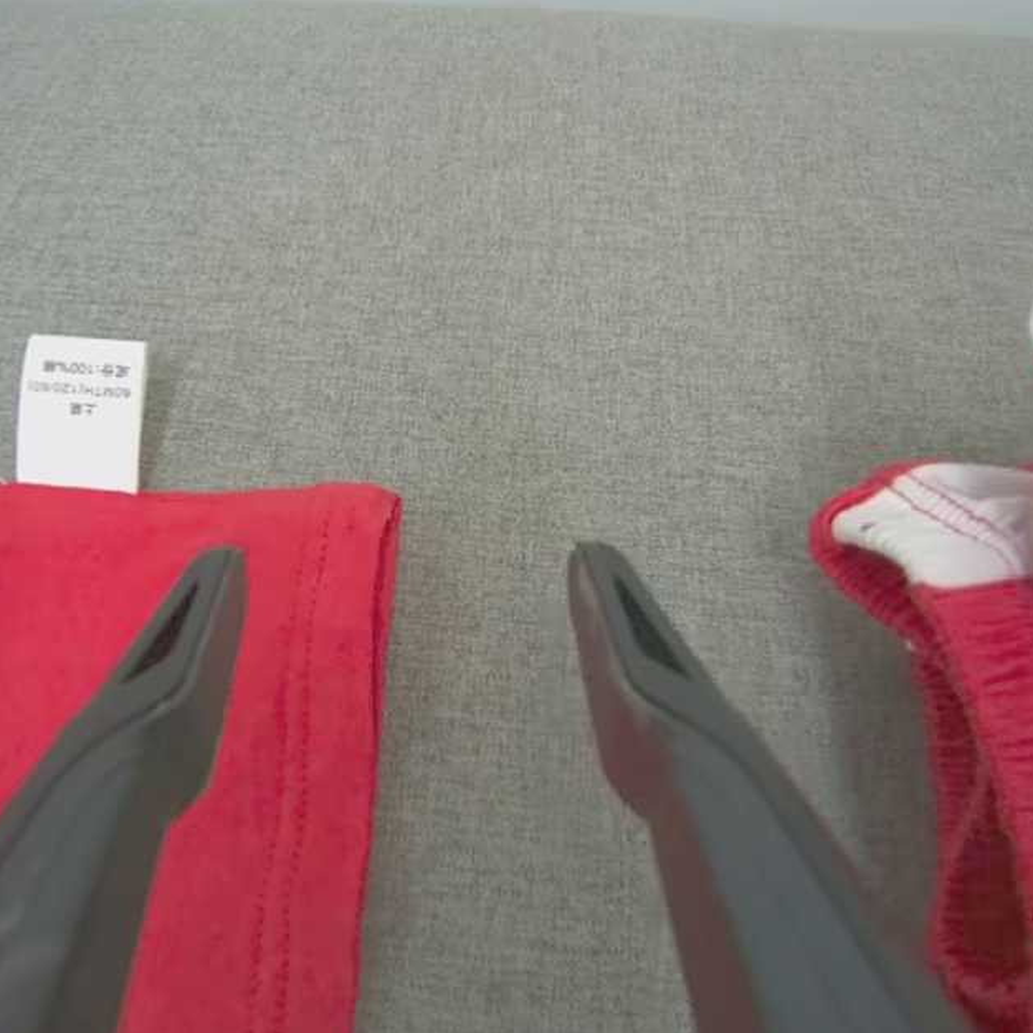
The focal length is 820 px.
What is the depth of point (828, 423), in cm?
18.5
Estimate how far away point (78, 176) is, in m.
0.221
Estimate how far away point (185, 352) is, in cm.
19.3
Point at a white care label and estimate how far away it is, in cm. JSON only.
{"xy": [85, 374], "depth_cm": 16.8}
